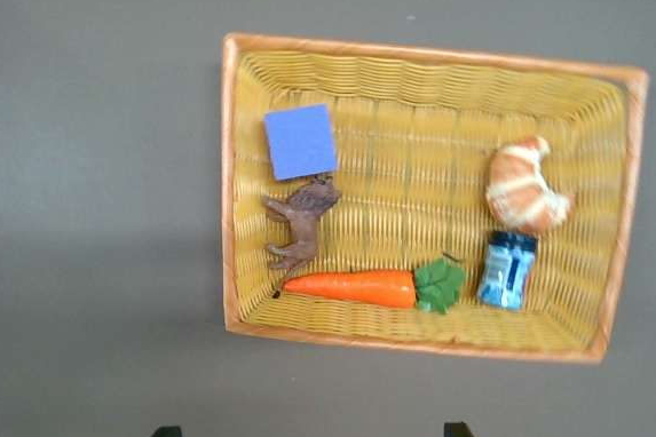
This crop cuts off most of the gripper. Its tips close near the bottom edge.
Question: Left/right offset of the blue can with respect to the end effector? No need to be exact. Spell it out.
Answer: right: seven inches

Question: In order to align with the yellow basket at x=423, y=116, should the arm translate left or right?
Answer: right

Question: Distance from the jaw tips to the yellow basket along the approach axis? No need to be exact. Spell it out.
Answer: thirteen inches

Question: How much more must the gripper move forward for its fingers to be level with the blue can? No need to be exact. Spell it out.
Answer: eleven inches

Question: In the camera on the hand, the yellow basket is how much up or down from the gripper center line? No need to be exact. Spell it out.
Answer: up: seven inches

